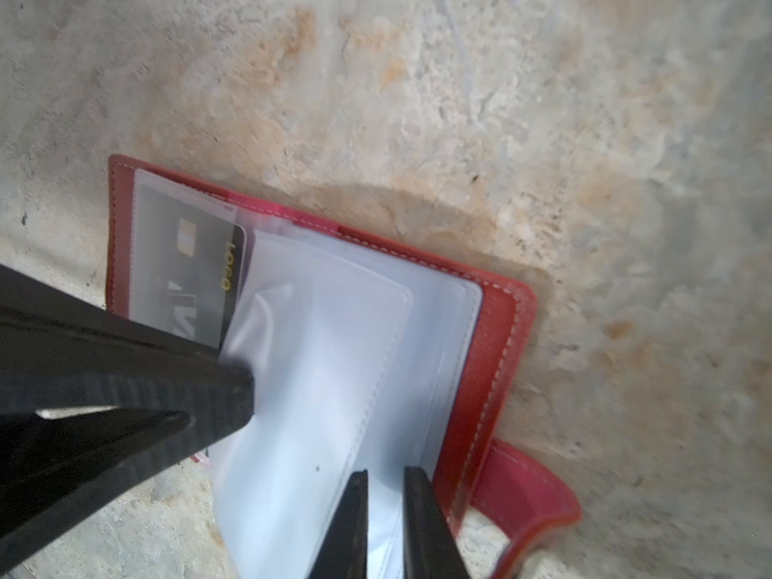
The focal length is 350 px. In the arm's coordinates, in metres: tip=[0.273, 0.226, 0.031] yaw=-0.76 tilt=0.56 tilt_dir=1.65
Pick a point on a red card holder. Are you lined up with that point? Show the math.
Red card holder: at (492, 477)
Where the gripper would land: (395, 472)
Gap right in the picture ≈ 0.025 m
Gap up in the picture ≈ 0.001 m
Picture right, in the arm's axes = (cos(yaw), sin(yaw)) = (cos(-0.76), sin(-0.76)) = (0.725, -0.689)
Picture up, in the arm's axes = (-sin(yaw), cos(yaw)) = (0.689, 0.725)
Move = gap right * picture right + gap up * picture up = 0.025 * (0.725, -0.689) + 0.001 * (0.689, 0.725) = (0.019, -0.017) m
Target = tip + move = (0.273, 0.226) + (0.019, -0.017) = (0.292, 0.209) m
Length of the move = sqrt(0.019^2 + (-0.017)^2) = 0.025 m
Lined up (within 0.02 m)? 0.025 >= 0.02, so no
